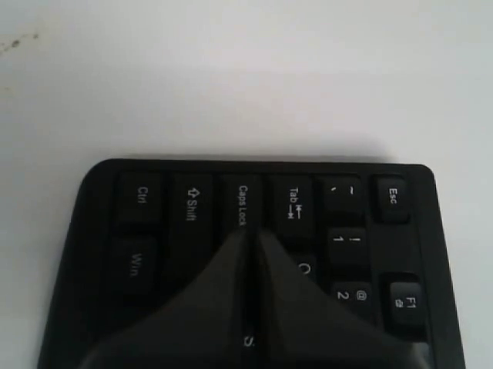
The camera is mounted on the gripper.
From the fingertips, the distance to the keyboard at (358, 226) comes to 0.048 m.
